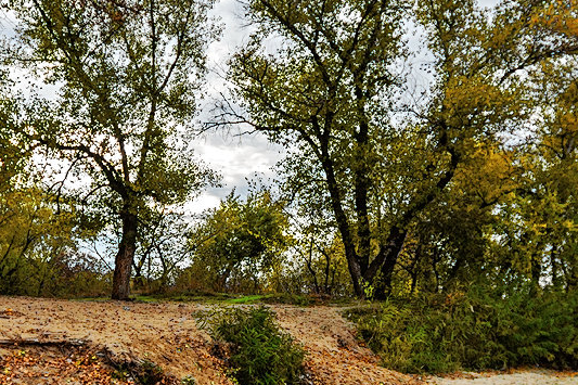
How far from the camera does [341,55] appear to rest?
63.9ft

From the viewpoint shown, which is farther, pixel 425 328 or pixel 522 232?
pixel 522 232

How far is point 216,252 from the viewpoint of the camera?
933 inches

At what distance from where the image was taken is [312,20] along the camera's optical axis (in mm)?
19346

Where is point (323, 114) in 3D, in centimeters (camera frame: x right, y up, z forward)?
(122, 270, 1869)

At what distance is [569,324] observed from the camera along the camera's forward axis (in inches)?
687

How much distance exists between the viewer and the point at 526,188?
18678 mm

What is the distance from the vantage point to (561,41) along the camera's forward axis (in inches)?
752

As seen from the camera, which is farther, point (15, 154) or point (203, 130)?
point (203, 130)

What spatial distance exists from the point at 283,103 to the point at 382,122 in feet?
12.2

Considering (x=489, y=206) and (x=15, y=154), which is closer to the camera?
(x=15, y=154)

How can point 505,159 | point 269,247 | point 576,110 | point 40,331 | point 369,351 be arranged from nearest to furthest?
point 40,331, point 369,351, point 505,159, point 576,110, point 269,247

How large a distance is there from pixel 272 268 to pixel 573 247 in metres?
13.8

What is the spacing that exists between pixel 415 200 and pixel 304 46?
7282 mm

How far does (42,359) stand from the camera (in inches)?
299

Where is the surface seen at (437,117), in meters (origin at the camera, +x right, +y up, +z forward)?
(4.92, 2.38, 17.36)

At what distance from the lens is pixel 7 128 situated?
1390cm

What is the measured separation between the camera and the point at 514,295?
1722 centimetres

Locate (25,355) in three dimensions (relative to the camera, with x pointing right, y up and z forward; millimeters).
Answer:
(-4092, -2546, 7518)

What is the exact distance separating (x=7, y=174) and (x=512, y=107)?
15731 millimetres

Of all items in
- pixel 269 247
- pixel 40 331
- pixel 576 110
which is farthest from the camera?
pixel 269 247

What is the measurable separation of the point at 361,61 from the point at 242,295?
441 inches

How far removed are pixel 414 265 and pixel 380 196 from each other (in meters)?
3.34
